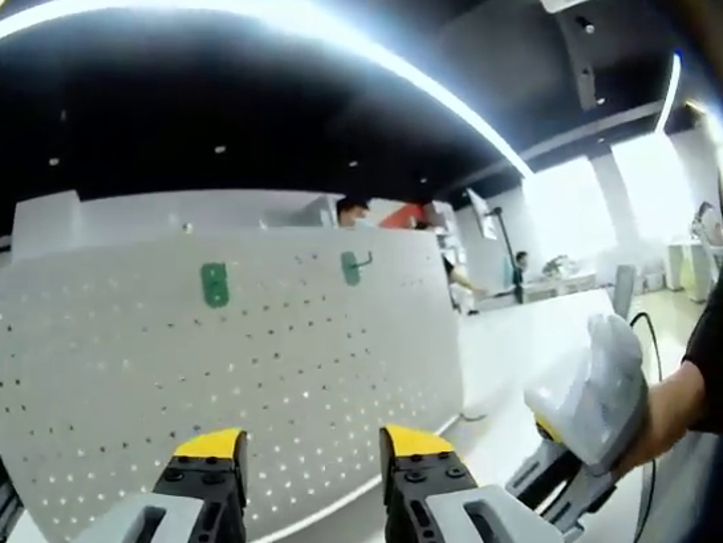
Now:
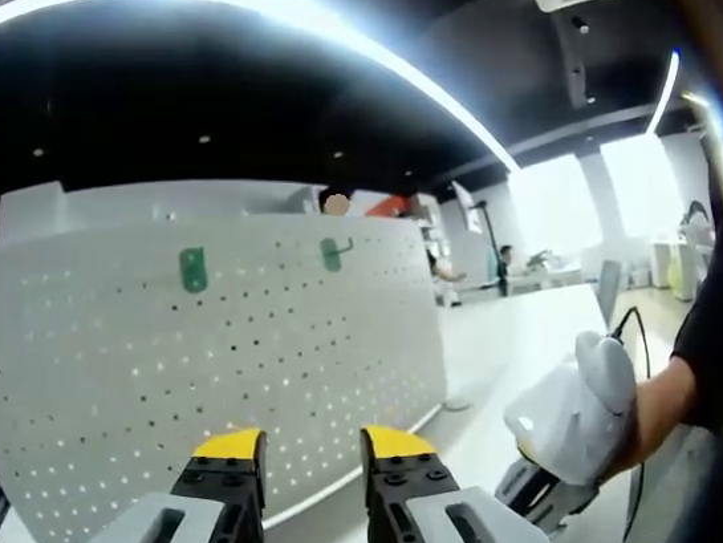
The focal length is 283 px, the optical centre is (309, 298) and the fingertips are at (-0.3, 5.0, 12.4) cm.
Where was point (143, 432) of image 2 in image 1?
[164, 442]
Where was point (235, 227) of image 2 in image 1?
[255, 242]
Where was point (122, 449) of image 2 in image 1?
[142, 459]
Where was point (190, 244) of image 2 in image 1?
[211, 259]
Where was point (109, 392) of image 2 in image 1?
[130, 403]
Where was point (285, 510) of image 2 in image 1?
[302, 519]
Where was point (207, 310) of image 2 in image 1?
[229, 324]
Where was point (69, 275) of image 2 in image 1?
[89, 289]
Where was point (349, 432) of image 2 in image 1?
[367, 443]
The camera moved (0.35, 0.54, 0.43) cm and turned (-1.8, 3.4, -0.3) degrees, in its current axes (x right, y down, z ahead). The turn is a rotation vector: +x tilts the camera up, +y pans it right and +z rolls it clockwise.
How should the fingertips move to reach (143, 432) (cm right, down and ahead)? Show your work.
Same point in image 1: (164, 442)
Lens distortion: too large to triangulate
Estimated depth ≈ 21.3 cm
Right of the camera ≈ -15.7 cm
Down from the camera ≈ 12.7 cm
From the fingertips = (right, down, depth) - fingertips = (-15.7, 12.7, 21.3) - (-0.3, 5.0, 12.4) = (-15.4, 7.7, 8.9) cm
If I closed now, would that point be between the fingertips? no
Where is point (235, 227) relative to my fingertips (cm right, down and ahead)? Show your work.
Same point in image 1: (255, 242)
Lens distortion: small
With the camera's turn undone = (255, 242) rotated by (1.8, -3.4, 0.3) degrees = (237, 232)
Parallax in y = 232 - 227 = 5 px, too small to triangulate
Estimated depth ≈ 29.5 cm
Right of the camera ≈ -8.1 cm
Down from the camera ≈ -7.8 cm
From the fingertips = (right, down, depth) - fingertips = (-8.1, -7.8, 29.5) - (-0.3, 5.0, 12.4) = (-7.8, -12.8, 17.1) cm
If I closed now, would that point be between the fingertips? no
